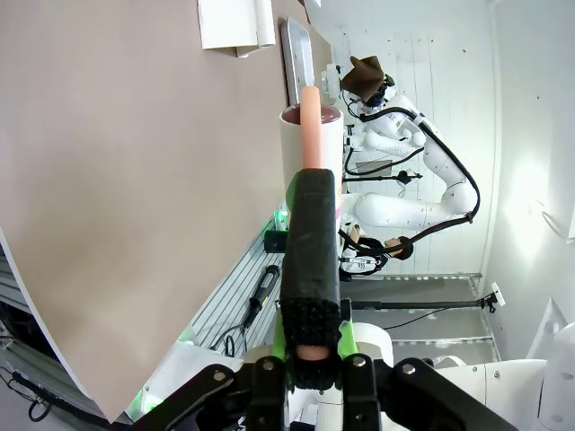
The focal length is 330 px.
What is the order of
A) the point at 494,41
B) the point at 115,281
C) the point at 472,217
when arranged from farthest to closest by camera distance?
the point at 494,41
the point at 472,217
the point at 115,281

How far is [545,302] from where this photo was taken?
2.142m

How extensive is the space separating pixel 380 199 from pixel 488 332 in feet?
10.234

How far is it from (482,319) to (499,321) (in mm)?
238

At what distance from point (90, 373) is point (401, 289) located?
14.229 ft

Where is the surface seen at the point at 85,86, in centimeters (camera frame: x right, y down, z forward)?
(-17.3, -11.5, 22.6)

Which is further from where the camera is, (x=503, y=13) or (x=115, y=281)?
(x=503, y=13)

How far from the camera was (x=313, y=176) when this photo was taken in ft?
0.492

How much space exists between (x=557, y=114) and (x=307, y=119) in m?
2.885

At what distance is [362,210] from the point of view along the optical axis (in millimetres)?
1096

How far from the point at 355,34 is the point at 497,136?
79.75 inches

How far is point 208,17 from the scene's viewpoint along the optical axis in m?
0.393

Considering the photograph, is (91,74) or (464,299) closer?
(91,74)

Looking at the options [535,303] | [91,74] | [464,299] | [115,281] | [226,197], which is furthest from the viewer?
[464,299]

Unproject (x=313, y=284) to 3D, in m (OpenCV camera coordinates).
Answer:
(0.008, 0.020, 0.101)

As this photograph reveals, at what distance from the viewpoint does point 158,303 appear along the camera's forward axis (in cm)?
33.0

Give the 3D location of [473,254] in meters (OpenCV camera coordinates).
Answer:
(2.492, 0.459, 3.867)

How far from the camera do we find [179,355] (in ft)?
1.653

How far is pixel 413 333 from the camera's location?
3325 mm

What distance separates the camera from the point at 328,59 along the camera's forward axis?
105.66 inches

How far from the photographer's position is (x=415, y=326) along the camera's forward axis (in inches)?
134.92

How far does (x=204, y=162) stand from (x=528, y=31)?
329.5cm

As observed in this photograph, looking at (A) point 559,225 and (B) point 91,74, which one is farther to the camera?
(A) point 559,225
